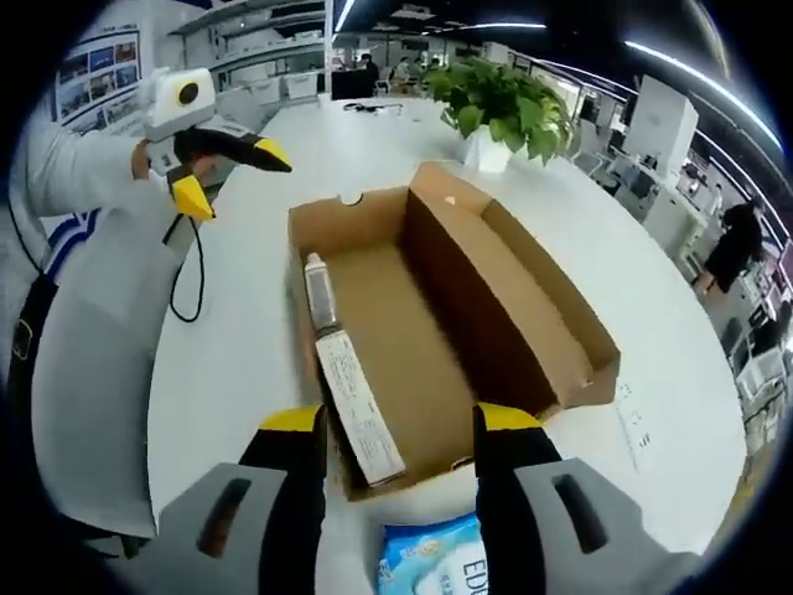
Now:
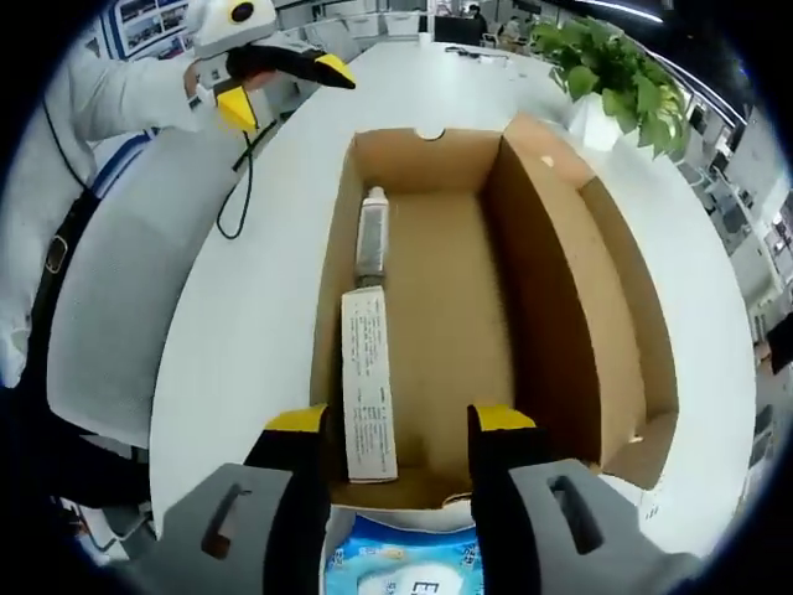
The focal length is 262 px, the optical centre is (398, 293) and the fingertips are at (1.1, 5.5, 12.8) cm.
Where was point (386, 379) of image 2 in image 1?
[370, 396]
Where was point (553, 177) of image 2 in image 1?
[457, 212]
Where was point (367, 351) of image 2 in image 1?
[348, 379]
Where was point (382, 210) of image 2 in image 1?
[323, 272]
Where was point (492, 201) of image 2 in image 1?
[410, 244]
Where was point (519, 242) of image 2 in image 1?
[440, 271]
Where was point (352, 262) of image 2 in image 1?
[310, 319]
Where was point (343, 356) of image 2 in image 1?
[331, 388]
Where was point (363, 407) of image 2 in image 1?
[359, 422]
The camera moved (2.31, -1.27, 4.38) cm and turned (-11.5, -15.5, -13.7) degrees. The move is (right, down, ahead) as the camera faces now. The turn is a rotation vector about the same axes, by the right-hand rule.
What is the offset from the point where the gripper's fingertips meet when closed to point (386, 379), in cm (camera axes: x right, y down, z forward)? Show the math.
In image 1: (370, 396)
Lens distortion: too large to triangulate
Estimated depth: about 14.0 cm
Right of the camera: about -0.7 cm
Down from the camera: about 4.8 cm
From the fingertips = (right, down, depth) - fingertips = (-0.7, 4.8, 14.0) - (1.1, 5.5, 12.8) = (-1.8, -0.7, 1.2) cm
Is that point where the fingertips would close? maybe
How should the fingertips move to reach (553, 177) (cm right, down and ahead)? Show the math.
In image 1: (457, 212)
Lens distortion: too large to triangulate
Estimated depth: about 22.8 cm
Right of the camera: about 16.8 cm
Down from the camera: about -12.6 cm
From the fingertips = (right, down, depth) - fingertips = (16.8, -12.6, 22.8) - (1.1, 5.5, 12.8) = (15.7, -18.1, 10.0) cm
Is that point where the fingertips would close? no
